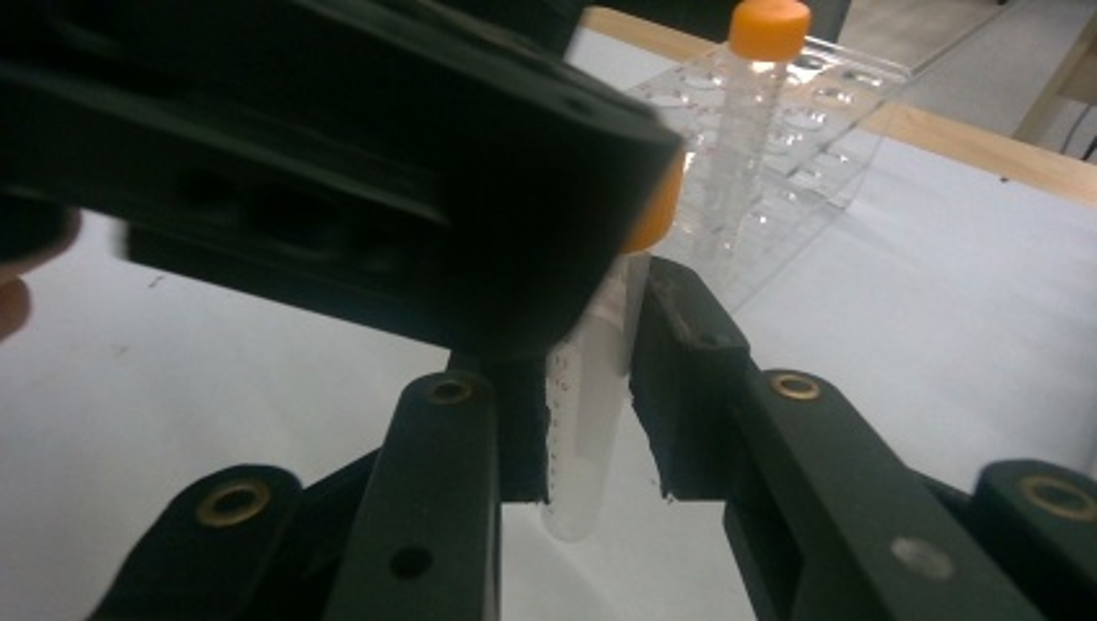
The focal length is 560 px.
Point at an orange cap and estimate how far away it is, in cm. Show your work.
Position in the image: (751, 40)
Edges: (730, 31), (805, 31)
Apparent size = 805 - 730 = 75 px
Real size ~ 2.0 cm
Depth = focal length * real size / apparent size = 560 * 2.0 / 75 = 14.9 cm
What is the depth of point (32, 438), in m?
0.199
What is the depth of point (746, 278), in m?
0.253
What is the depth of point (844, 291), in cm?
25.2
